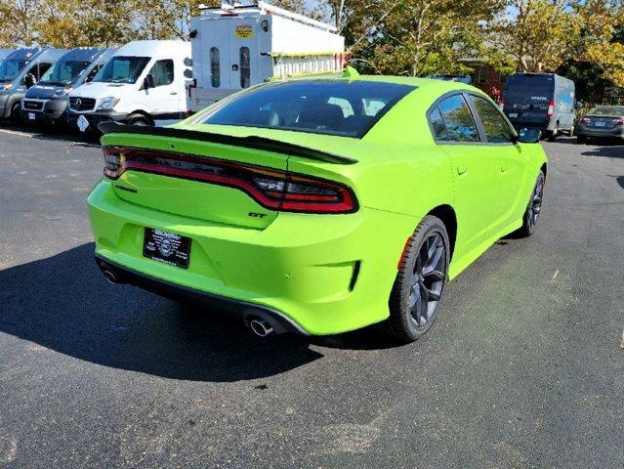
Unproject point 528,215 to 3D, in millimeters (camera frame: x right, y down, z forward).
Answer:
(2162, -190, 5730)

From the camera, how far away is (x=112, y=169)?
3.30m

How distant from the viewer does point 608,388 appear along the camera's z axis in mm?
3043

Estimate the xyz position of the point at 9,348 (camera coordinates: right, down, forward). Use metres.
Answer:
(-1.73, 0.65, 3.28)

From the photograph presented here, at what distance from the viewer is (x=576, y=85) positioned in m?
45.4

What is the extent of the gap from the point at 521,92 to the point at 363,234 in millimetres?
18310

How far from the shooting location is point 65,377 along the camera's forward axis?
298 cm

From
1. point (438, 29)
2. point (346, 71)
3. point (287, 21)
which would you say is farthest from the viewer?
point (438, 29)

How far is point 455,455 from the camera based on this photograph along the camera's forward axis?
8.08 feet

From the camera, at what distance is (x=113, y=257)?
315cm

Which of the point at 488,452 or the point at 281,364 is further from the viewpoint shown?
the point at 281,364

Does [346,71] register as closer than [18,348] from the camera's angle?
No

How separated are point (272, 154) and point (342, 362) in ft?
4.19

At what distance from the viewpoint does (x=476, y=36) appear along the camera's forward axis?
30.1m

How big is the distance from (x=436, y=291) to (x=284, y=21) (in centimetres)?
976

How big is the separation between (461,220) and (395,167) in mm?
1015

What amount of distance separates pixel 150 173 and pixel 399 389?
5.66 ft

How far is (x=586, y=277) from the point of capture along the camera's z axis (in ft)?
15.6

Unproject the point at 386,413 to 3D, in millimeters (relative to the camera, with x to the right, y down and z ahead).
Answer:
(356, 861, 2760)

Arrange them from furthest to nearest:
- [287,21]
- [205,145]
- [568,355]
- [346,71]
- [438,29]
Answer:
1. [438,29]
2. [287,21]
3. [346,71]
4. [568,355]
5. [205,145]

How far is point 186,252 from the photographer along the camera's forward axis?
2.87m

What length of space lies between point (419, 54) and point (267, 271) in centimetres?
2900

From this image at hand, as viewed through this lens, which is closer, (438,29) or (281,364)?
(281,364)
